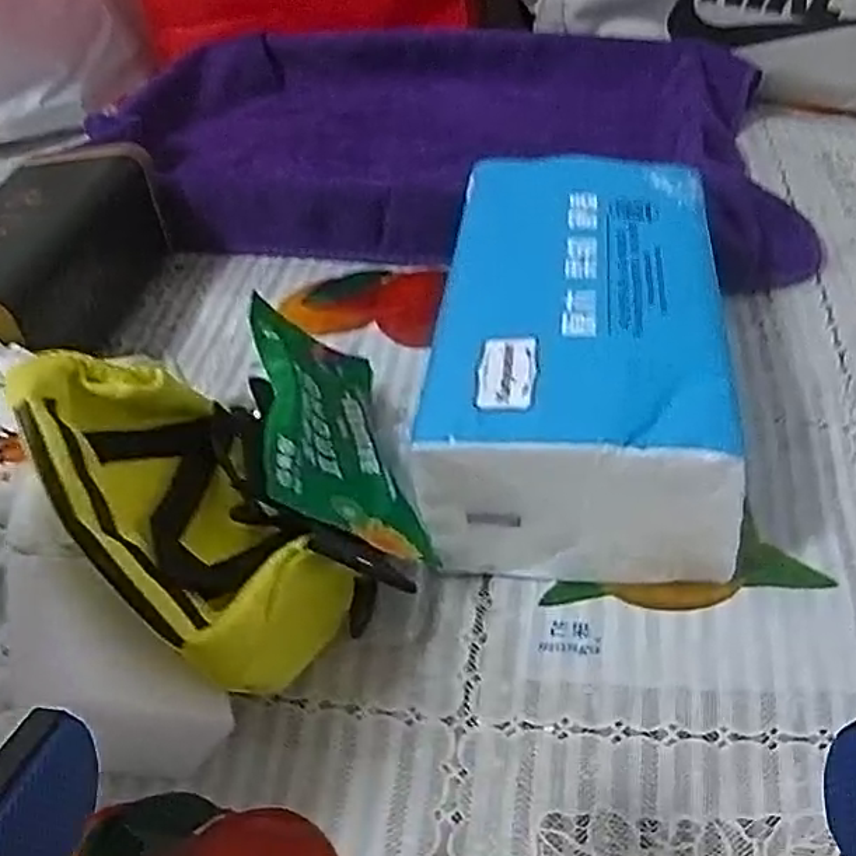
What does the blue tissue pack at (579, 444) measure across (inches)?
3.3 in
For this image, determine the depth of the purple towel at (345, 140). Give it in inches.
18.2 in
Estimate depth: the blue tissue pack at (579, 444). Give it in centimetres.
21.2 cm
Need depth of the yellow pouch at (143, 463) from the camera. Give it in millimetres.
223 mm
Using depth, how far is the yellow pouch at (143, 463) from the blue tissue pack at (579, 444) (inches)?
4.6 in
